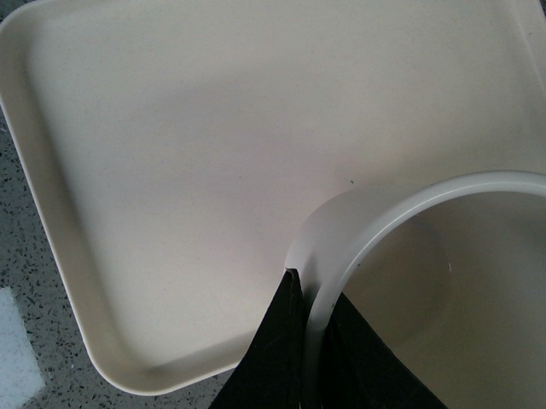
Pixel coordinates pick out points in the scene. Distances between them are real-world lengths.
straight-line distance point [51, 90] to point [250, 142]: 4.4 inches.
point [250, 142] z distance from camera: 7.5 inches.
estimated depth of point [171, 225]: 7.3 inches.
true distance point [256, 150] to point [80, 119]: 3.9 inches.
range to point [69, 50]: 7.4 inches.
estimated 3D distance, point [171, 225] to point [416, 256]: 5.1 inches.
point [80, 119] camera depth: 7.3 inches.
